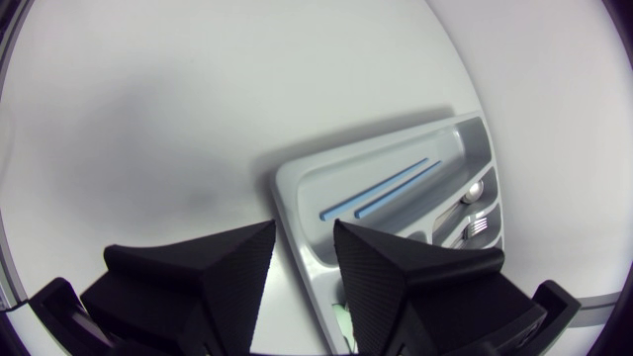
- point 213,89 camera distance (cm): 17
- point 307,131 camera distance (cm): 20
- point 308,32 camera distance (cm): 22
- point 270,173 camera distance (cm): 18
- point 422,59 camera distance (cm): 32
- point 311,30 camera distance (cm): 22
